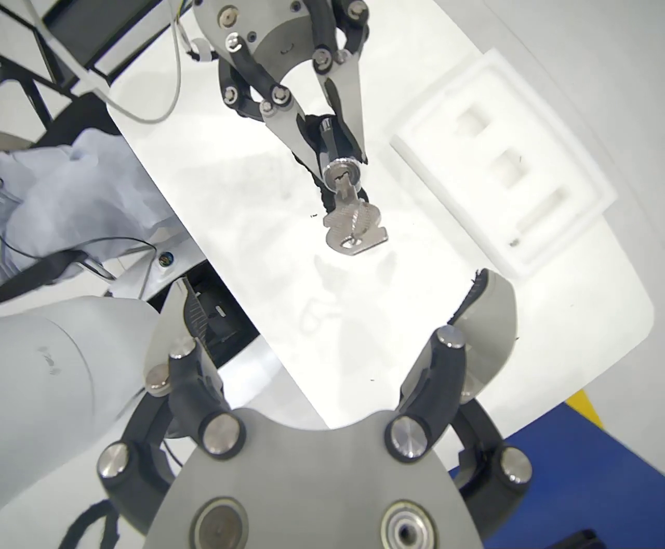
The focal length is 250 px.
[request] Let me know whether the white foam tray at (503, 192) exceeds 0.5 metres in width.
(a) No
(b) Yes
[reply] (a) No
